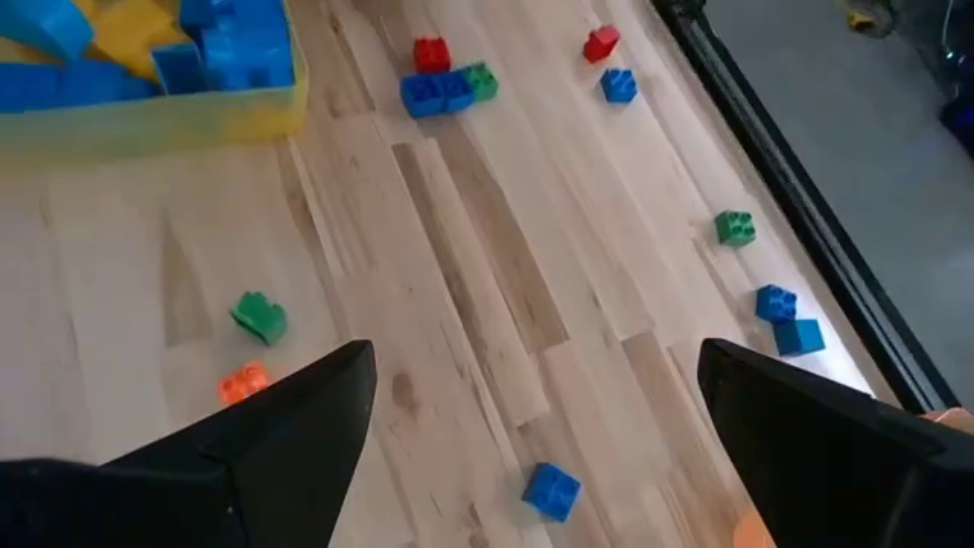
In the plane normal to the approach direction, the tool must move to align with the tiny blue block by 30 mm right and 224 mm down.
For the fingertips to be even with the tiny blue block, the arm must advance 193 mm.
